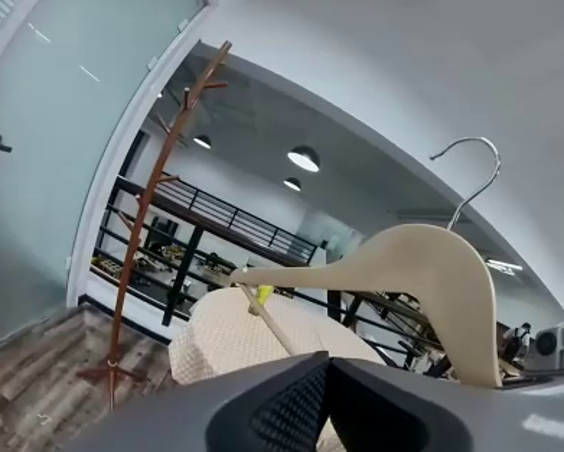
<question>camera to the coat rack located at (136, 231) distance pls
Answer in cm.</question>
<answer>86 centimeters</answer>
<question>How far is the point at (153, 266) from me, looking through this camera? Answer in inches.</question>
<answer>316 inches</answer>
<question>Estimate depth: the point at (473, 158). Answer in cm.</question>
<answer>164 centimeters</answer>
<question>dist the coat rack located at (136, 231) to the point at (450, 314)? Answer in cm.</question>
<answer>104 centimeters</answer>
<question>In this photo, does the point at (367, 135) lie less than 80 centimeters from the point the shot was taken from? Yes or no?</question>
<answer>no</answer>
